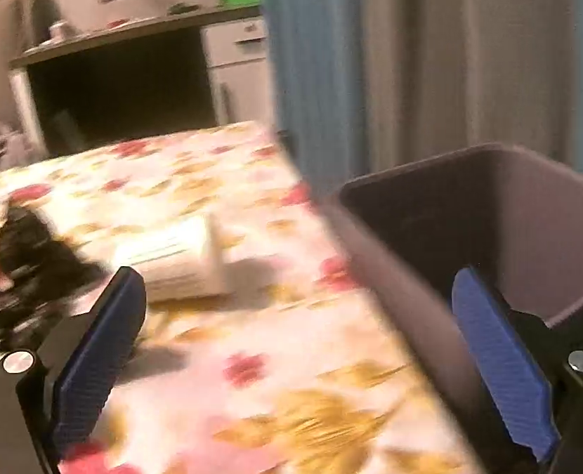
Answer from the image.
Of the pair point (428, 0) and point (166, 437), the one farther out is point (428, 0).
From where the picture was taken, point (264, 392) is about 27 cm away.
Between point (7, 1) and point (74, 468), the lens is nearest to point (74, 468).
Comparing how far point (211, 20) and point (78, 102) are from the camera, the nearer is point (211, 20).
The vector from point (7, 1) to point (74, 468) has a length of 195 cm.
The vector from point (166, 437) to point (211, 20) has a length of 138 cm.
